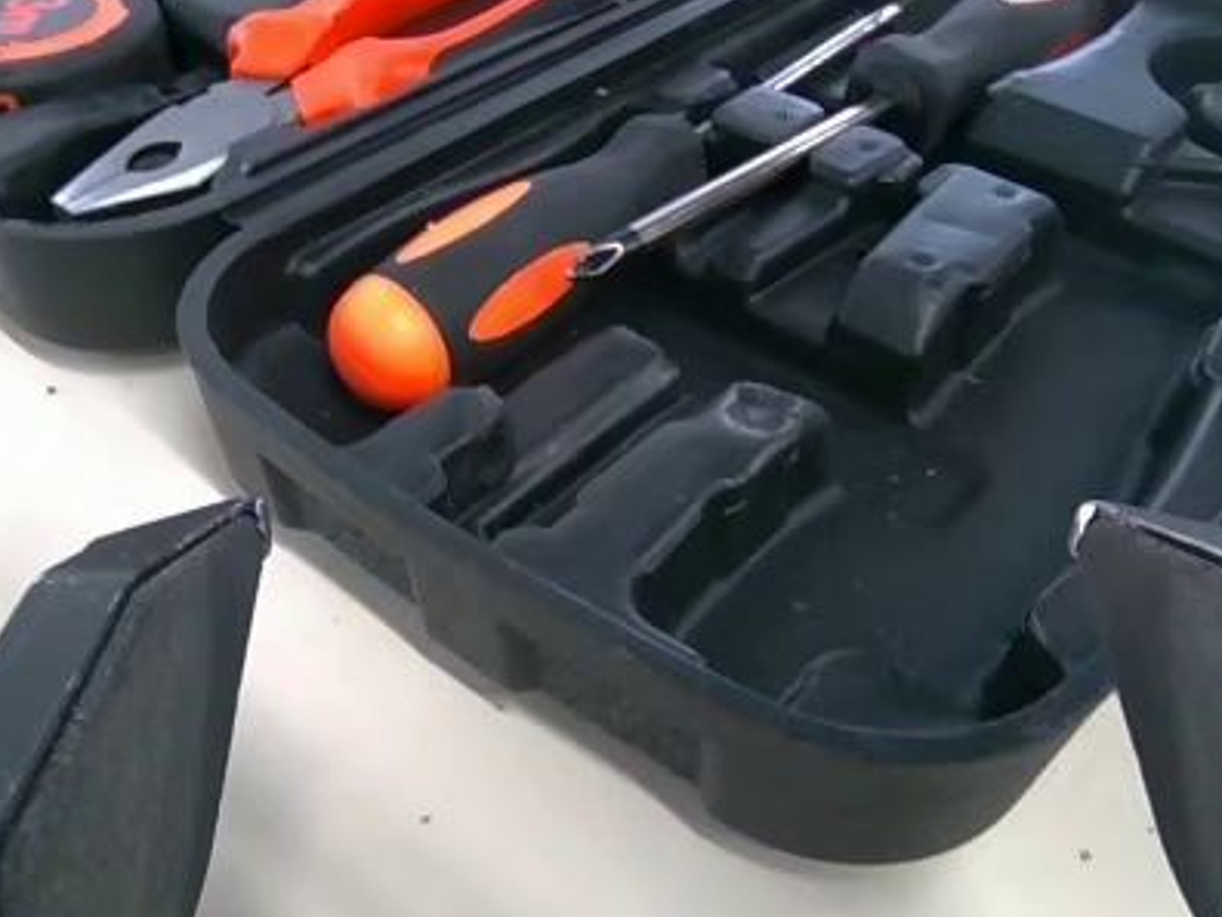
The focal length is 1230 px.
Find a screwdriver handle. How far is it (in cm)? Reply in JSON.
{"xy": [476, 285], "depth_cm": 19.2}
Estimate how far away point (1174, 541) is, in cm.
8.9
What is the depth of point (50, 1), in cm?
26.1
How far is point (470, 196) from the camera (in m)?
0.219
